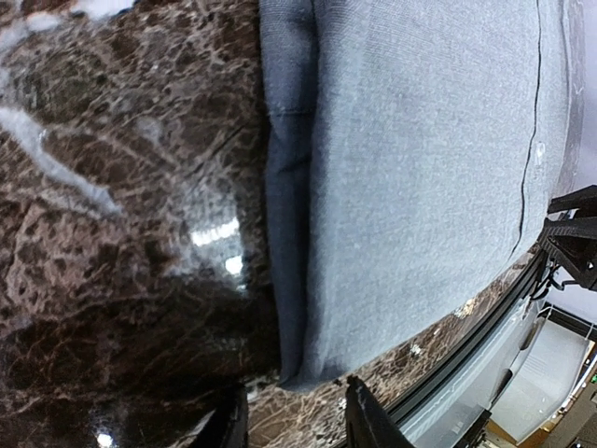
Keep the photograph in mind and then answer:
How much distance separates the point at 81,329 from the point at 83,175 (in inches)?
1.36

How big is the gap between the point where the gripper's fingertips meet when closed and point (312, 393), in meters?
0.029

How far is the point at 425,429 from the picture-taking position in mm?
251

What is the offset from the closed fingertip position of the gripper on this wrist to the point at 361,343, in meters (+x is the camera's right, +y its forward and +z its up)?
(0.020, 0.003, 0.017)

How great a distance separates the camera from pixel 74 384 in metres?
0.060

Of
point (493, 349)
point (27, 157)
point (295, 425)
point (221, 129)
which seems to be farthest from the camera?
point (493, 349)

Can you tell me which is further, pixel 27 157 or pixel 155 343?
pixel 155 343

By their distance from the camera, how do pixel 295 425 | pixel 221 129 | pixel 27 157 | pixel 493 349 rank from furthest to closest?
pixel 493 349, pixel 295 425, pixel 221 129, pixel 27 157

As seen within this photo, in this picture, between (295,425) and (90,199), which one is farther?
(295,425)

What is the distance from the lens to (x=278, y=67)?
63mm

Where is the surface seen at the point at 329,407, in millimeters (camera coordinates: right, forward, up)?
(18, 129, -83)

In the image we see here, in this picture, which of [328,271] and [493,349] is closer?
[328,271]

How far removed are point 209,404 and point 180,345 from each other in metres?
0.028

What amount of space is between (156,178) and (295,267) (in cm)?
4.0

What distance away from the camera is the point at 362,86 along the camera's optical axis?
0.215ft

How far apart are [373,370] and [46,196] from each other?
0.146m

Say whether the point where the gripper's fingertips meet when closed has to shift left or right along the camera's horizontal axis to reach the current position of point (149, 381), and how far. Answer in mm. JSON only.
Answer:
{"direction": "left", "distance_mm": 40}

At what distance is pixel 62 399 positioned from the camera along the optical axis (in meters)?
0.059

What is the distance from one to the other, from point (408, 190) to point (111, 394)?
3.87 inches

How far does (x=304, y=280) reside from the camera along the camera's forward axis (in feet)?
0.265

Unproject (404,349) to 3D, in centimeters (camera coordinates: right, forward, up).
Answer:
(6.0, 15.3, -6.5)

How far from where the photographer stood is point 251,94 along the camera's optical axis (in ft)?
0.218

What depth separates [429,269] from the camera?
10.3 cm

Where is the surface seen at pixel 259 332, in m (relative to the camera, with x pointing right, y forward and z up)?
(-0.009, 0.090, -0.031)

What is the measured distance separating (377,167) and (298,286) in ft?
0.118

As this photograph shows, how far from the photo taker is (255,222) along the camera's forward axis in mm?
78

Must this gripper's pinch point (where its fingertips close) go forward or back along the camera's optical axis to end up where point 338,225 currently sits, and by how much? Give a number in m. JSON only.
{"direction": "back", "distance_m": 0.017}
